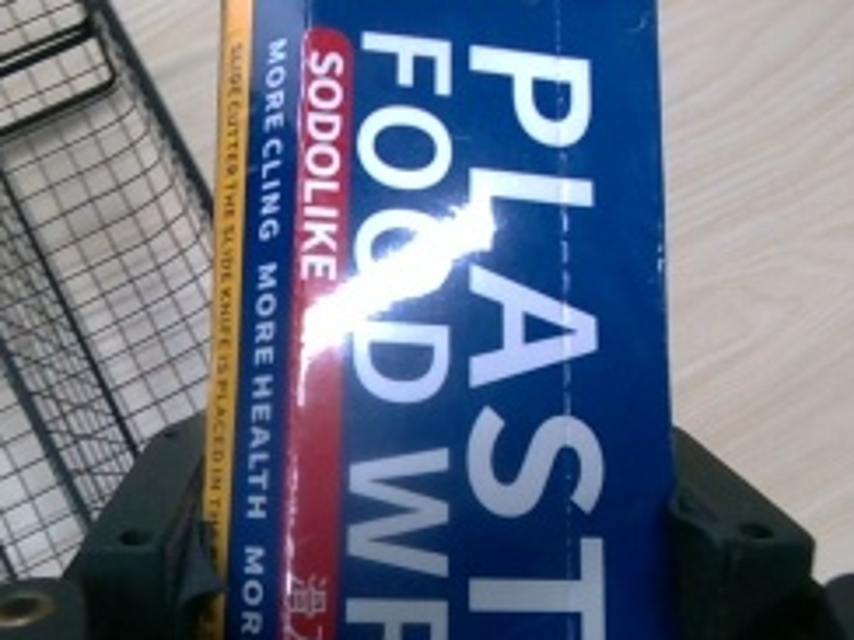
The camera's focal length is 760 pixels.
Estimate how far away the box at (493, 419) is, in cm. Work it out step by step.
Actual size ≈ 5.1 cm
Opposite edges: (211, 419), (666, 419)
Apparent size = 666 - 211 = 455 px
Depth = focal length × actual size / apparent size = 760 × 5.1 / 455 = 8.5 cm
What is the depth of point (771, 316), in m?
0.378
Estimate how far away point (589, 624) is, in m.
0.080
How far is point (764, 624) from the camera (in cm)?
7.5
